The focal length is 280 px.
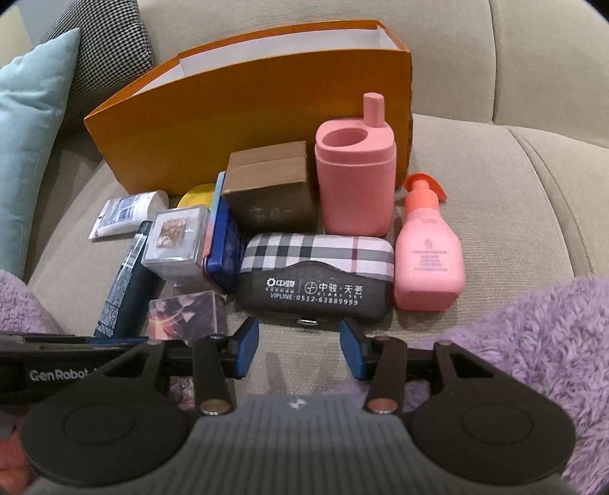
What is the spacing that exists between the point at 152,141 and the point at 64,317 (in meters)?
0.208

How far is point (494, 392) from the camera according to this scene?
52mm

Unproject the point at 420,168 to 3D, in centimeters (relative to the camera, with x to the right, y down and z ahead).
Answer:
(11.4, -8.5, 24.0)

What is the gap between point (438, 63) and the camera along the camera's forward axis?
0.286 m

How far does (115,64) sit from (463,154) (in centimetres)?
51.5

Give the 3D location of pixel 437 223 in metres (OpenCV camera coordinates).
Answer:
(0.085, -0.022, 0.158)

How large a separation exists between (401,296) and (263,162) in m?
0.122

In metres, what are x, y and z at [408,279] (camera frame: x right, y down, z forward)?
(0.060, 0.011, 0.147)

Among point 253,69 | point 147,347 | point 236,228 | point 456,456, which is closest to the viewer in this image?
point 456,456

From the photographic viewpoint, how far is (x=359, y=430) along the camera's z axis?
48 millimetres

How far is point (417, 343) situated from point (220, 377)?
134 mm

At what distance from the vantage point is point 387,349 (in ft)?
0.271

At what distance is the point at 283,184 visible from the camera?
168 millimetres

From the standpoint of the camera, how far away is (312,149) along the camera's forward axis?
19.2 centimetres

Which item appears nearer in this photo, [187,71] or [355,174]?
[355,174]

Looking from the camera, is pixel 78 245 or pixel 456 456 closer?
pixel 456 456

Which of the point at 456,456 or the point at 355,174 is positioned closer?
the point at 456,456

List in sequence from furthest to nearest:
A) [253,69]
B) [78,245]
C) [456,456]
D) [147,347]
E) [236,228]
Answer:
[78,245]
[236,228]
[253,69]
[147,347]
[456,456]

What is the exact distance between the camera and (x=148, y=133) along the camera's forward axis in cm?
19.7

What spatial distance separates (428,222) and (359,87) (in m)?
0.097

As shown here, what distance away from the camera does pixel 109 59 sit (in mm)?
285

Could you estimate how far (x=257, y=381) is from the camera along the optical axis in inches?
6.43

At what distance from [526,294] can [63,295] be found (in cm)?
44.5
